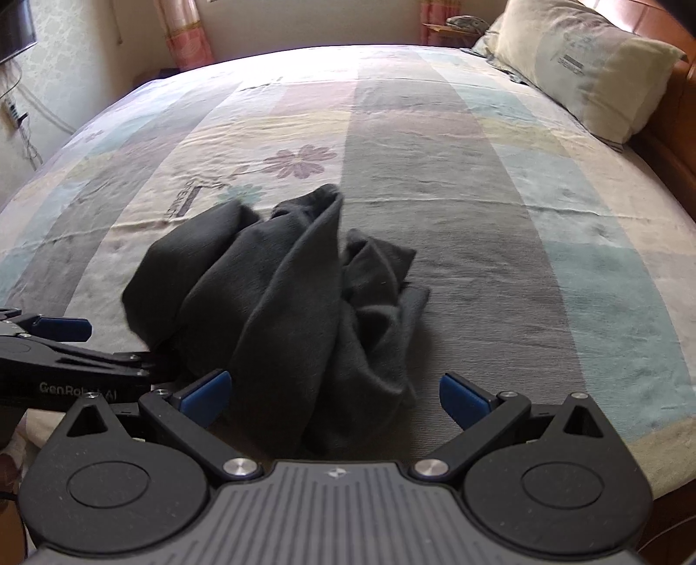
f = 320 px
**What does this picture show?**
A crumpled dark grey piece of fabric lies on a bed with a pastel patchwork-style sheet, with black and blue gripper parts in the foreground.

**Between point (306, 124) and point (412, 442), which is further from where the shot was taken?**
Point (306, 124) is the more distant one.

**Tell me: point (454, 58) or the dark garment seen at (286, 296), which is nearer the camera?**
The closer one is the dark garment seen at (286, 296).

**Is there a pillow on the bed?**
Yes, there is a pillow on the bed.

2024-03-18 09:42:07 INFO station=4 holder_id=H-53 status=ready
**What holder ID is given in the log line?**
H-53

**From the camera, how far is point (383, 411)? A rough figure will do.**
About 7 inches from the camera.

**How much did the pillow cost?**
I can't tell its price from the photo.

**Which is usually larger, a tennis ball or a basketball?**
A basketball

